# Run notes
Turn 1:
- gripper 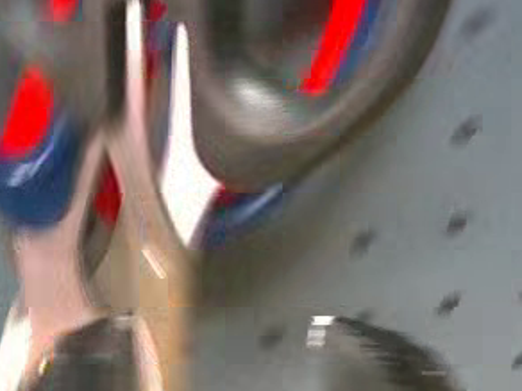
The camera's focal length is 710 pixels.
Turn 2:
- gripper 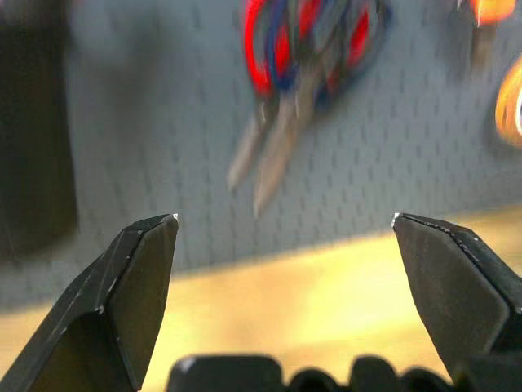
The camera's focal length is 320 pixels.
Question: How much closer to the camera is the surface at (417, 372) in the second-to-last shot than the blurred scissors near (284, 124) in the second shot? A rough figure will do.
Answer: 0.17 metres

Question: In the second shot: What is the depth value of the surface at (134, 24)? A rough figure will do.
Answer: 0.19 metres

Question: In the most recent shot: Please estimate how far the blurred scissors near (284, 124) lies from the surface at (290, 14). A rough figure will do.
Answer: 0.08 metres

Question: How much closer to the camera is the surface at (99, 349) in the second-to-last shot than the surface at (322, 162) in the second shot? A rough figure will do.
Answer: 0.21 metres

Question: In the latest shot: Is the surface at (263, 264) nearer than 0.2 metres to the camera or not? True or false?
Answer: false

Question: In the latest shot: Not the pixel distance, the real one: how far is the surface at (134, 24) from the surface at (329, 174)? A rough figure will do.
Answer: 0.21 metres

